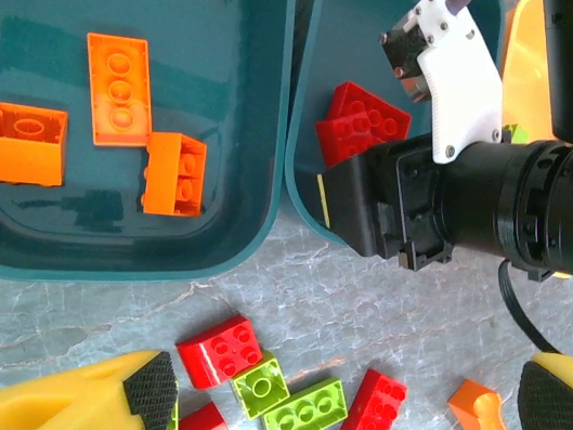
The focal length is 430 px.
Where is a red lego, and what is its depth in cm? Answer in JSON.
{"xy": [222, 351], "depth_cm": 27.7}
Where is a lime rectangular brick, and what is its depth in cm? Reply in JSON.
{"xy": [311, 411], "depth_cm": 32.1}
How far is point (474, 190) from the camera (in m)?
0.196
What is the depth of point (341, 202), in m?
0.242
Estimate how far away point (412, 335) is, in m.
0.380
